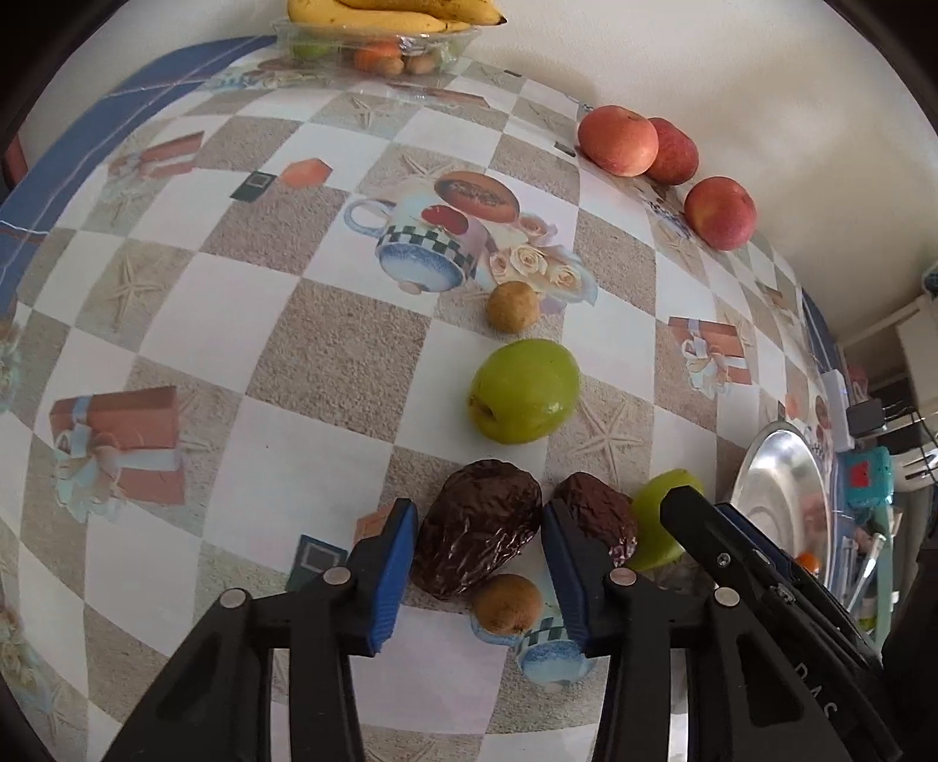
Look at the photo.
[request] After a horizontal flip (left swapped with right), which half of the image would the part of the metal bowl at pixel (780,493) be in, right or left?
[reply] Left.
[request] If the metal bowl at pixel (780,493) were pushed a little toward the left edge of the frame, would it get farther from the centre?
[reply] No.
